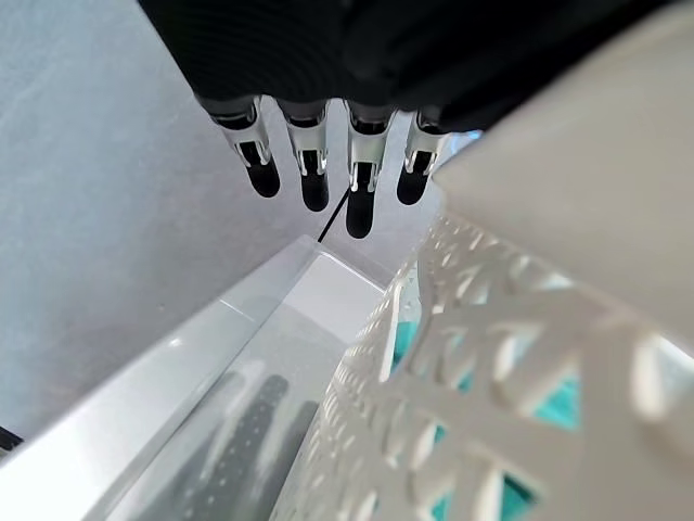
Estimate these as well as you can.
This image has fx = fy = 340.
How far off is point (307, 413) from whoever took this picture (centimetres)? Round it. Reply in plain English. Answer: The z-distance from the camera to point (307, 413) is 15 centimetres.
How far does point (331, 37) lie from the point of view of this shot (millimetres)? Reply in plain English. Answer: The range from the camera to point (331, 37) is 72 millimetres.
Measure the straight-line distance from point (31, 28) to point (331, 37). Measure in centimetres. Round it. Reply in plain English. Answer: Point (31, 28) and point (331, 37) sit about 59 centimetres from each other.
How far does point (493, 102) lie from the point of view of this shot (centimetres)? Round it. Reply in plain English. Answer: Measured from the camera, point (493, 102) is 7 centimetres away.
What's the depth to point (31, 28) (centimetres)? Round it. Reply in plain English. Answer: The distance between the lens and point (31, 28) is 42 centimetres.
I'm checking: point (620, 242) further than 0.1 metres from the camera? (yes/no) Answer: No
